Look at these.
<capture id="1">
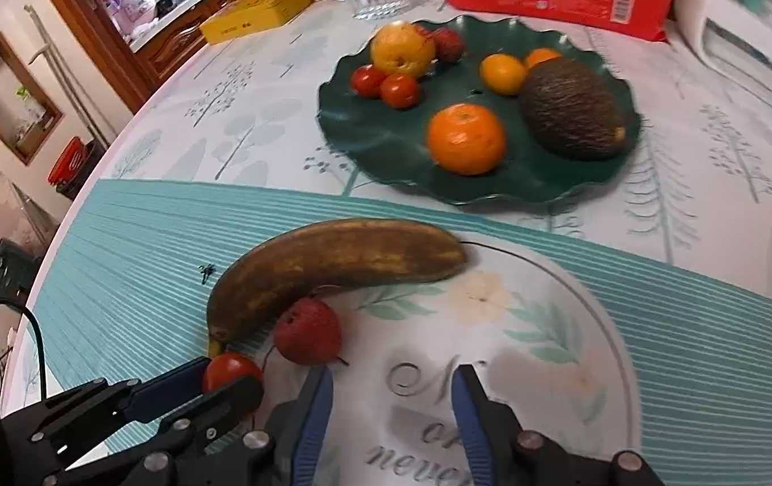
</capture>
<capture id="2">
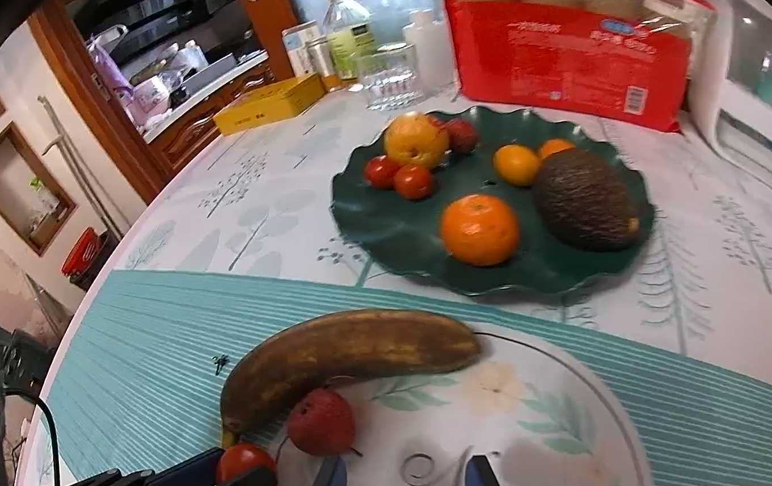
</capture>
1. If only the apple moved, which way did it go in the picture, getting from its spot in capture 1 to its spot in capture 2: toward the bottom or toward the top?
Toward the bottom.
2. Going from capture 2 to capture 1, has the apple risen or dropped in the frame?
Risen.
